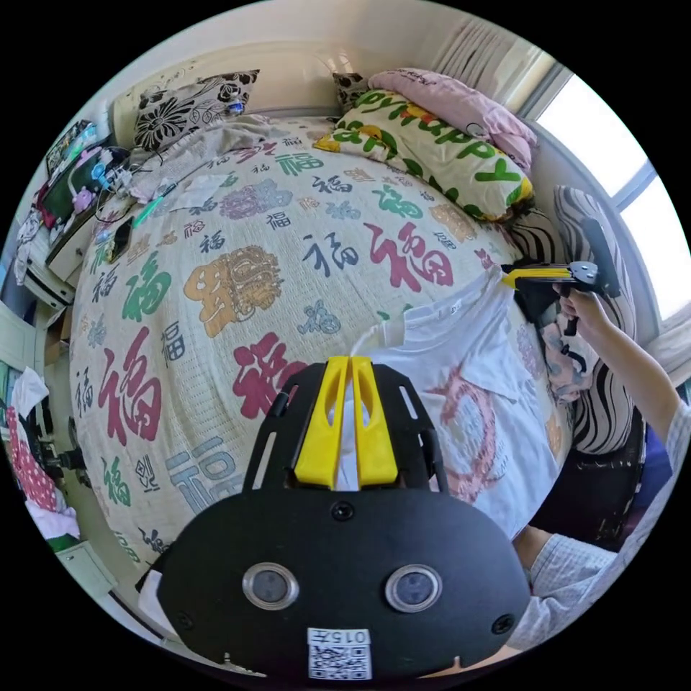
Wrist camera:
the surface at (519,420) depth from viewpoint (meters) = 0.358
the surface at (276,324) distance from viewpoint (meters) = 0.305
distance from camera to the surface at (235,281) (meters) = 0.311
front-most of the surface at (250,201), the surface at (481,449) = surface at (481,449)
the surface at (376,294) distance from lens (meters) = 0.355
